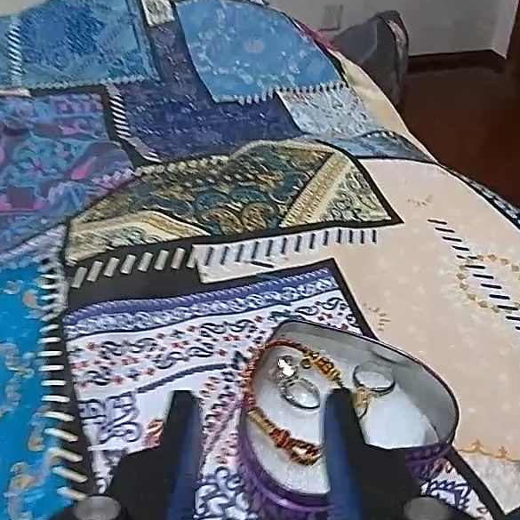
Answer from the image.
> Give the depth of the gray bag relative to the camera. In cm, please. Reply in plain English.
By my estimate, the gray bag is 152.7 centimeters from the camera.
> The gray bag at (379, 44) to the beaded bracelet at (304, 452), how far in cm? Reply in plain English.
A string stretched from the gray bag at (379, 44) to the beaded bracelet at (304, 452) would measure 154.3 centimeters.
